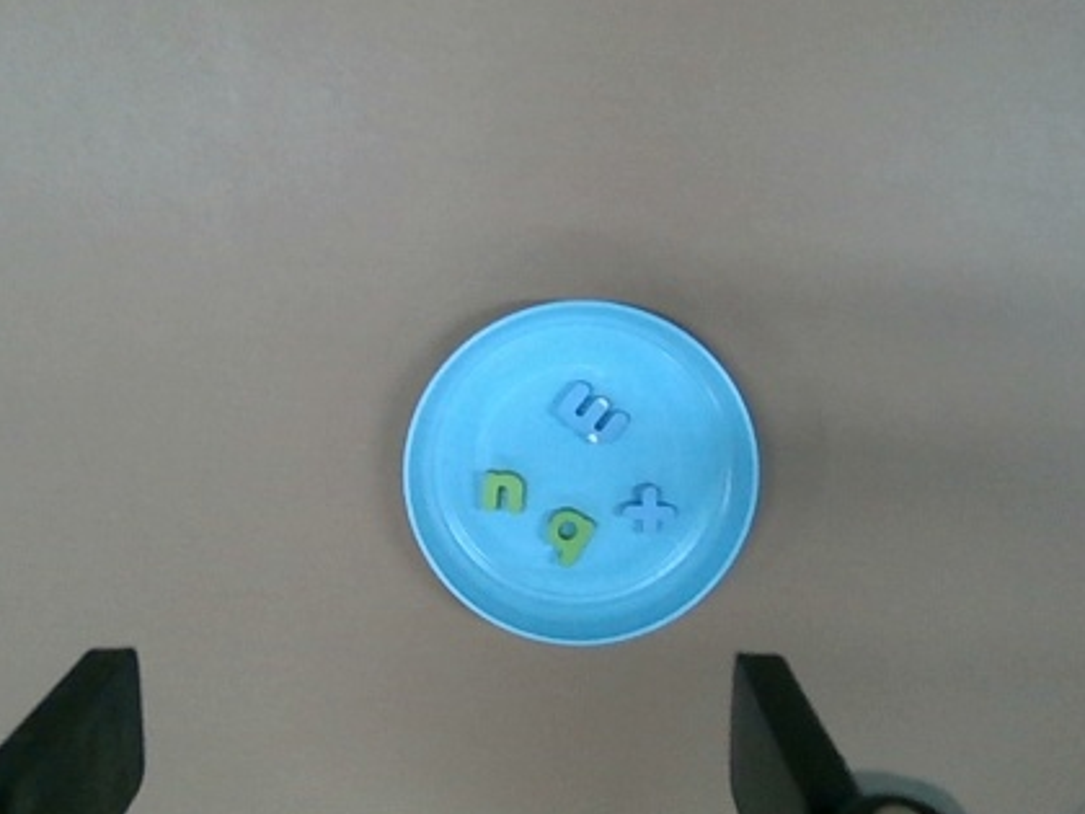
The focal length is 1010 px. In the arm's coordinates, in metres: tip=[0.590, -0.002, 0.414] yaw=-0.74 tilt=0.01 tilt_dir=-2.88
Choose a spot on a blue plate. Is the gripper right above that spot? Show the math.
Blue plate: at (579, 450)
Going straight down, the gripper lands at: (485, 372)
Offset right in the picture ~ 0.053 m
Offset up in the picture ~ -0.048 m
Picture right, in the arm's axes = (cos(yaw), sin(yaw)) = (cos(-0.74), sin(-0.74)) = (0.738, -0.674)
Picture up, in the arm's axes = (-sin(yaw), cos(yaw)) = (0.674, 0.738)
Move = offset right * picture right + offset up * picture up = 0.053 * (0.738, -0.674) + (-0.048) * (0.674, 0.738) = (0.007, -0.071) m
New position = tip + move = (0.590, -0.002) + (0.007, -0.071) = (0.597, -0.073) m
Length of the move = sqrt(0.007**2 + (-0.071)**2) = 0.071 m
Lined up (within 0.02 m)? 0.071 >= 0.02, so no
